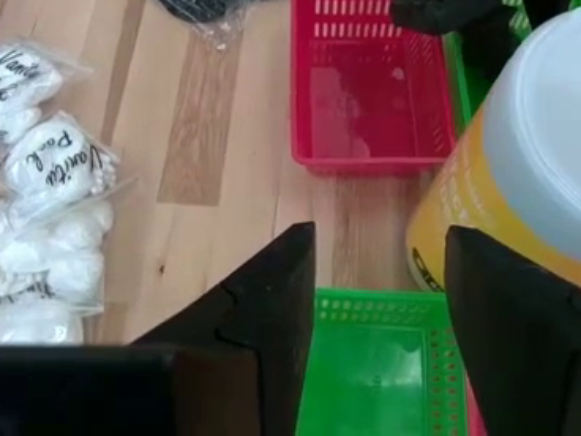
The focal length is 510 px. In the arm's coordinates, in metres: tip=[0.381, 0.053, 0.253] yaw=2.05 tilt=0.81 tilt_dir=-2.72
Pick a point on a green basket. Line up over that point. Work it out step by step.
Green basket: pixel (386, 370)
Where the gripper would land: (322, 349)
Offset right in the picture ≈ 0.042 m
Offset up in the picture ≈ -0.014 m
Picture right, in the arm's axes = (cos(yaw), sin(yaw)) = (cos(2.05), sin(2.05)) = (-0.461, 0.887)
Picture up, in the arm's axes = (-sin(yaw), cos(yaw)) = (-0.887, -0.461)
Move = offset right · picture right + offset up · picture up = 0.042 · (-0.461, 0.887) + (-0.014) · (-0.887, -0.461) = (-0.007, 0.044) m
New position = tip + move = (0.381, 0.053) + (-0.007, 0.044) = (0.374, 0.097) m
Distance to move = √((-0.007)² + 0.044²) = 0.045 m
Lined up before the move (within 0.02 m)? 0.045 ≥ 0.02, so no
